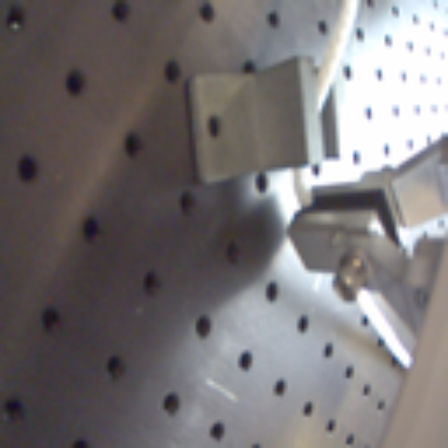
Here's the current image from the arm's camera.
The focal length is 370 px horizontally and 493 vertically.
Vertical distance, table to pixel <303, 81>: 2.9 centimetres
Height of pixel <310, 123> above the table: 2.9 centimetres
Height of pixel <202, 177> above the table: 0.0 centimetres
